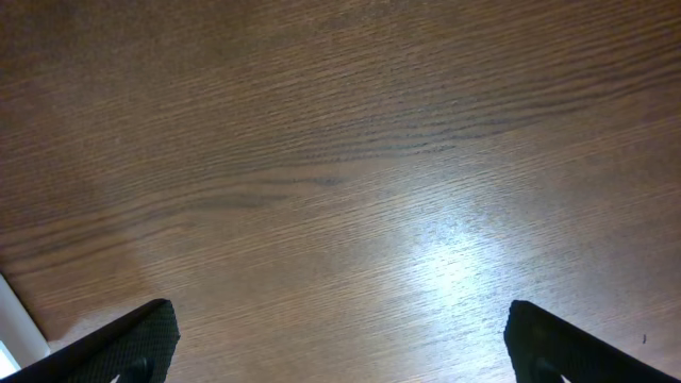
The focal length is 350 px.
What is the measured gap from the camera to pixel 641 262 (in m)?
0.270

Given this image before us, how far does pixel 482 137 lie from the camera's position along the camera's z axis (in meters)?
0.223

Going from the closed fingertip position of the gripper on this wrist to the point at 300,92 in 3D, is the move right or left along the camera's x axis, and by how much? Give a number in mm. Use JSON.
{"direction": "left", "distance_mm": 21}

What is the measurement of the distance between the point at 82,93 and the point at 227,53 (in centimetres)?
8.4

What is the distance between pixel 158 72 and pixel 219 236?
4.13 inches

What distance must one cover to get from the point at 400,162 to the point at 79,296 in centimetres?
23.2

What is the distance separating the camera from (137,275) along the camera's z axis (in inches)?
9.03

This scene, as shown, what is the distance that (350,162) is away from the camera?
0.719ft

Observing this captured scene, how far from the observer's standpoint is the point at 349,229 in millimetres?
234

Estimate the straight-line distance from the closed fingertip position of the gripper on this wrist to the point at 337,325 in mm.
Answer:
177

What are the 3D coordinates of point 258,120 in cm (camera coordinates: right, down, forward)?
(-4.7, -4.1, 20.5)

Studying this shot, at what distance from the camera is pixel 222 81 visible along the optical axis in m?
0.197

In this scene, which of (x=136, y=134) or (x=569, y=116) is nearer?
(x=136, y=134)

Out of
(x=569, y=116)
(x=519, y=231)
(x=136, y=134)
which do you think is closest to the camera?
(x=136, y=134)

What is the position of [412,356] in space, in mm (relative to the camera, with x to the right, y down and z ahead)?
(60, 134, 276)

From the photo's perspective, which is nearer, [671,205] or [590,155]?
[590,155]

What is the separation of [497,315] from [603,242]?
97 millimetres

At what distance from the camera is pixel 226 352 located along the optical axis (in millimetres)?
257

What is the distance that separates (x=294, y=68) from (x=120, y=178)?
12.4 cm

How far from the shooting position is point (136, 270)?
228 millimetres

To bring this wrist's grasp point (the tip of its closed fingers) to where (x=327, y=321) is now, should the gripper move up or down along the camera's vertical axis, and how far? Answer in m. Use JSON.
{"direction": "down", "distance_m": 0.063}

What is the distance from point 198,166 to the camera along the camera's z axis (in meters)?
0.210

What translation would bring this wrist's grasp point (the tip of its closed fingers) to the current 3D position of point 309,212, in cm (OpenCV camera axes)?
(-1.8, -2.0, 13.2)

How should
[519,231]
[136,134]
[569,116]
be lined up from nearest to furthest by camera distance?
[136,134]
[569,116]
[519,231]

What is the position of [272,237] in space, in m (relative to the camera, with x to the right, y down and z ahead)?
(-0.043, 0.032, 0.230)

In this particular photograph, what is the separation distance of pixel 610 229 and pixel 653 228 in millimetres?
36

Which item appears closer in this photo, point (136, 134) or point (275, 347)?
point (136, 134)
